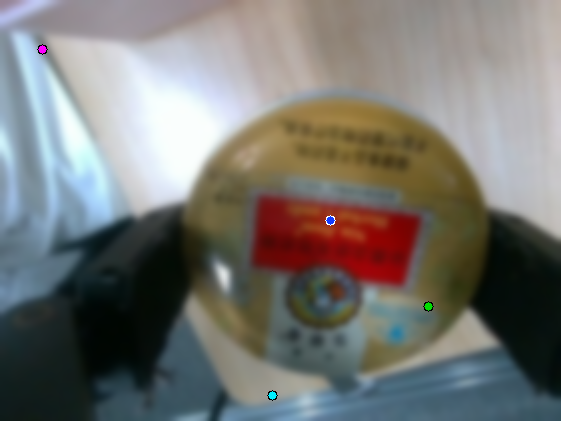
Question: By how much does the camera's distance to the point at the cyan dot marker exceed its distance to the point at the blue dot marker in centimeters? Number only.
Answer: 26.1

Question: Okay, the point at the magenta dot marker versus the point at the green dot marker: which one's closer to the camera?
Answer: point at the green dot marker

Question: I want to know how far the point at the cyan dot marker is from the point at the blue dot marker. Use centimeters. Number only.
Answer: 30.8

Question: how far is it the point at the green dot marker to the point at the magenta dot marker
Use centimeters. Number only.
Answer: 27.9

